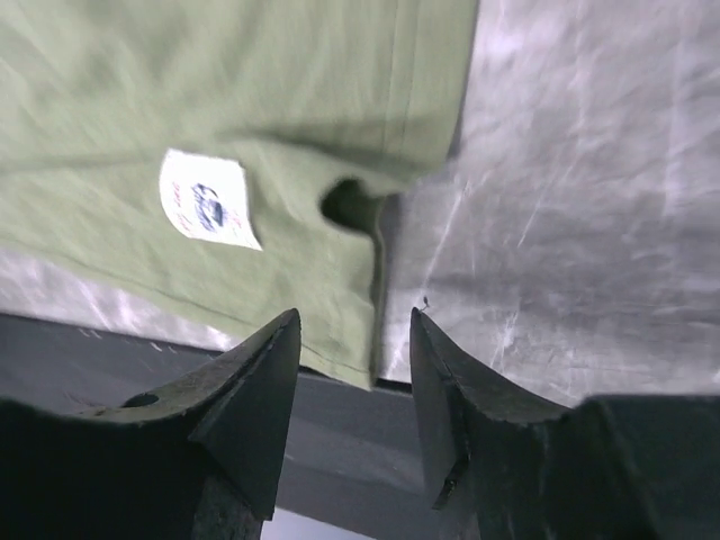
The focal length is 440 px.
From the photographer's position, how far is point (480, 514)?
0.211 ft

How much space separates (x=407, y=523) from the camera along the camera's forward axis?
23.6cm

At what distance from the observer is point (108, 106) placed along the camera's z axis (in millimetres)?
187

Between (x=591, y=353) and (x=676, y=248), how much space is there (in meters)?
0.046

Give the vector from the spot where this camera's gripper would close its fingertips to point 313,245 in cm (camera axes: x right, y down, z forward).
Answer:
(-1.7, -2.7, 2.8)

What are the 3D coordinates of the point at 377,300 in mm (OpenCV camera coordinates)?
(3, 13, 178)

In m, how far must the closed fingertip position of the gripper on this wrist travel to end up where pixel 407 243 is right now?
0.036

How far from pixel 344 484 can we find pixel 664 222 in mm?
202

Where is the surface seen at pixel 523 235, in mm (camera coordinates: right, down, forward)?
(50, -10, 144)

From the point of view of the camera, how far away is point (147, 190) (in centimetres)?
19.9

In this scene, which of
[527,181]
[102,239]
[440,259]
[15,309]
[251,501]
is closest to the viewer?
[251,501]

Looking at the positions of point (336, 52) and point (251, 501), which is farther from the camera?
point (336, 52)

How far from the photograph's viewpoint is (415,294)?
0.171 meters

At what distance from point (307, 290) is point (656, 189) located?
0.429 ft

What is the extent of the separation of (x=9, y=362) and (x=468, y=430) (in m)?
0.411

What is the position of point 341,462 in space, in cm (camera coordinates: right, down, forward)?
(-1.5, 10.4, 23.5)

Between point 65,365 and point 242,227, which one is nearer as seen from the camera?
point 242,227

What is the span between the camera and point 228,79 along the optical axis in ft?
0.521

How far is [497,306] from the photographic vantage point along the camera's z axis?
160mm

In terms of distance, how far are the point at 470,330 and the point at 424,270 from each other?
2.9 centimetres

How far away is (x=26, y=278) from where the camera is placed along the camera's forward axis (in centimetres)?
28.1

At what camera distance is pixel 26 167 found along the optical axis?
228 mm

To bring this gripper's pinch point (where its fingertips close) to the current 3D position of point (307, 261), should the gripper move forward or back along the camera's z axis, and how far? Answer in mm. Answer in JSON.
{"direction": "forward", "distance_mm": 34}

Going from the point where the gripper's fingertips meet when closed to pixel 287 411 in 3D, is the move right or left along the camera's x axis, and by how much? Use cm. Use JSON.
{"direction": "left", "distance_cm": 1.8}

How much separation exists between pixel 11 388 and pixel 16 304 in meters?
0.112

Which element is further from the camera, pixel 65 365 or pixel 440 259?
pixel 65 365

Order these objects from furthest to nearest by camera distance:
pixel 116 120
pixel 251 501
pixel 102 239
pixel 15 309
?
pixel 15 309 → pixel 102 239 → pixel 116 120 → pixel 251 501
